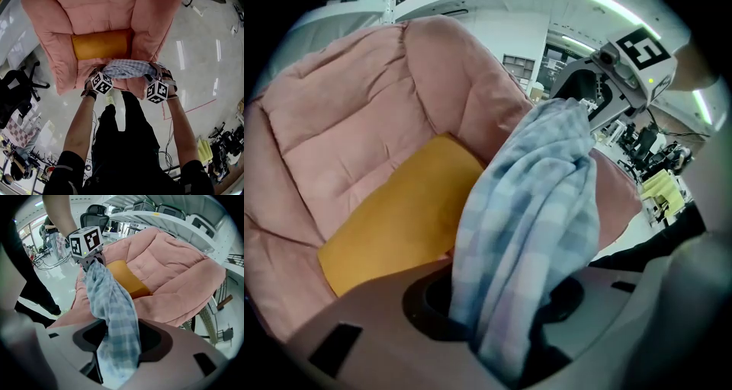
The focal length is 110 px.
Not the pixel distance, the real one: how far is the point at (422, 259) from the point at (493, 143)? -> 220 millimetres
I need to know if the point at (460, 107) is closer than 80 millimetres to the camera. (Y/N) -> N
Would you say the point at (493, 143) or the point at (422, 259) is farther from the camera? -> the point at (493, 143)
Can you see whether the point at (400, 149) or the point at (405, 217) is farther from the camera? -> the point at (400, 149)
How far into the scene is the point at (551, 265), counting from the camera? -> 63 millimetres
